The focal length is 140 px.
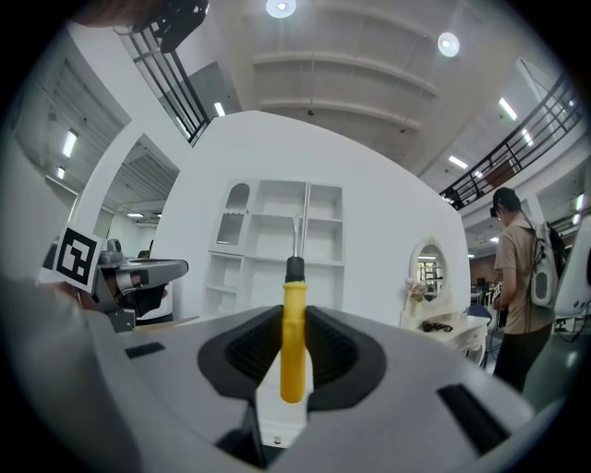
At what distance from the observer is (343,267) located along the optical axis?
90.9 cm

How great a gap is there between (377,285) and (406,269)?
0.37m

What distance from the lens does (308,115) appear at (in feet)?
12.15

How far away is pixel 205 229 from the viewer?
1221 mm

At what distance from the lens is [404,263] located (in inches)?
43.73

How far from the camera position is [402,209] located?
4.135 ft

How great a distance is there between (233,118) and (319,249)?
2.52 m

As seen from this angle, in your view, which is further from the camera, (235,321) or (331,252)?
(331,252)

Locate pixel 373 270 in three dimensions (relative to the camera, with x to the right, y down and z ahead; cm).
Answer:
(66.4, 29.0, 110.2)

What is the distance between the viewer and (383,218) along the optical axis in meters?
1.23

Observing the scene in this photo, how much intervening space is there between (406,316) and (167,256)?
238.7 centimetres

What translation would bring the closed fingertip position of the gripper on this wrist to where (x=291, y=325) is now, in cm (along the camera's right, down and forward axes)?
(0.2, 1.7, -0.8)

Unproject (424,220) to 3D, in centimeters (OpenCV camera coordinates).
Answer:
(142.4, -18.5, 123.0)

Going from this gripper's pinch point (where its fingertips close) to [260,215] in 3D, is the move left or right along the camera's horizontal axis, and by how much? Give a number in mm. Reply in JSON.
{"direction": "left", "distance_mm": 263}

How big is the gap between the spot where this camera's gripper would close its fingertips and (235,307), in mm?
906

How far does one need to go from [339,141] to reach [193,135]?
236.5cm

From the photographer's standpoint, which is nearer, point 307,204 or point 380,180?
point 307,204

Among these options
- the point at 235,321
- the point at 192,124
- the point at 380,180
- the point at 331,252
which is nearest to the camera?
the point at 235,321

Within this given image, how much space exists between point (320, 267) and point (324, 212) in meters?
0.49

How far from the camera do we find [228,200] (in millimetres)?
1027

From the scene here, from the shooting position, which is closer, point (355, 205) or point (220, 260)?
point (220, 260)

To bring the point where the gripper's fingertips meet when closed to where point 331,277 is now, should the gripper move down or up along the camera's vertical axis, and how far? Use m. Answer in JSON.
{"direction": "down", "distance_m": 0.280}

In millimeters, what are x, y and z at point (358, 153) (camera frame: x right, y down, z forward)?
(758, -1021, 1479)

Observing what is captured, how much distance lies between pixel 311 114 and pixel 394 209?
174.79 inches

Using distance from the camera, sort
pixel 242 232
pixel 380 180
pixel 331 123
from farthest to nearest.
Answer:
pixel 331 123
pixel 380 180
pixel 242 232

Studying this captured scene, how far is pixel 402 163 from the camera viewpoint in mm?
3865

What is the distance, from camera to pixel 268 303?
41.18 inches
